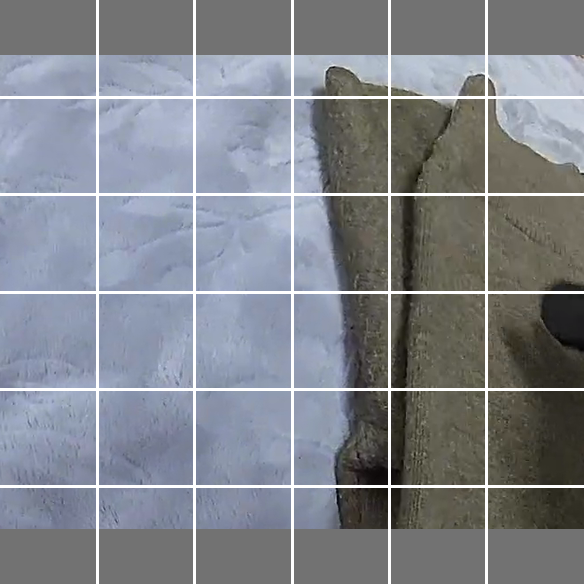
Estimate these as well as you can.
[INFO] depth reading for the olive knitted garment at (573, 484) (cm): 18.9
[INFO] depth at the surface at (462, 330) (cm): 19.8
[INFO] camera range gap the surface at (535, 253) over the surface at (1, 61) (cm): 6.3
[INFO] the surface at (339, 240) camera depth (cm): 20.3
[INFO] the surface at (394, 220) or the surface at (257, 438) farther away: surface at (394, 220)
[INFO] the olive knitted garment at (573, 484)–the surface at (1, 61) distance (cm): 27.7
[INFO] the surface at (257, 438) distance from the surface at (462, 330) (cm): 9.2
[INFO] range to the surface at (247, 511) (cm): 14.0
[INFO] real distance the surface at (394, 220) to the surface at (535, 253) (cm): 8.8
